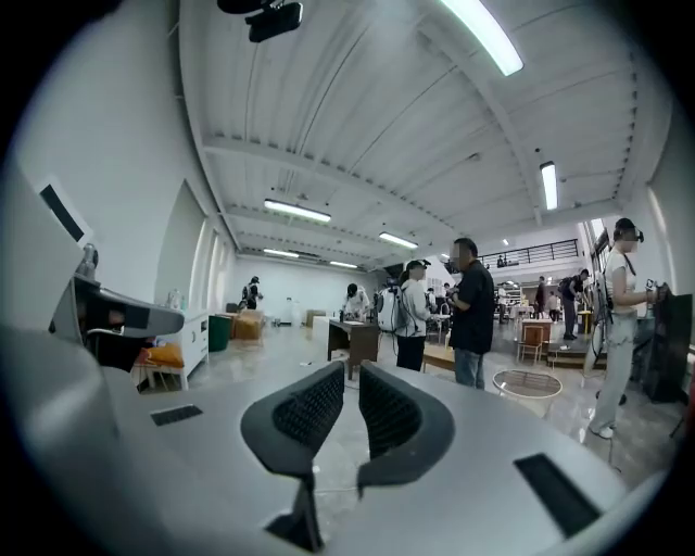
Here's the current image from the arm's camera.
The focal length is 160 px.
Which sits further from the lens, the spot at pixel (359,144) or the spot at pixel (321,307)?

the spot at pixel (321,307)

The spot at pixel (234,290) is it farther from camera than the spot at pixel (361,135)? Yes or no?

yes

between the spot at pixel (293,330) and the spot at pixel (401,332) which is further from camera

the spot at pixel (293,330)

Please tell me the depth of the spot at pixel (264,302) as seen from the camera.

529 cm

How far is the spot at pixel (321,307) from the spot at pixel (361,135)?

526 cm

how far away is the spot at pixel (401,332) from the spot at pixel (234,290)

567 cm

